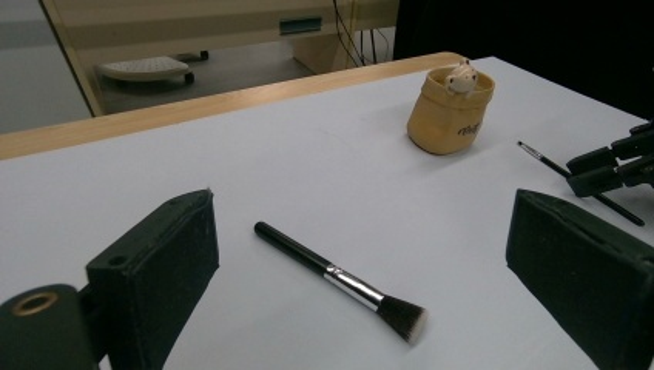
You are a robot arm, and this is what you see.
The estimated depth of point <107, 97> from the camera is 1.68 meters.
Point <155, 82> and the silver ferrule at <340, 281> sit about 1.96 meters from each other.
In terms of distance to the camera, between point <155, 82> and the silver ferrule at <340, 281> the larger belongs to point <155, 82>.
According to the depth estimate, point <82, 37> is 1.15 meters from the camera.
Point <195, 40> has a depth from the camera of 1.35 meters.
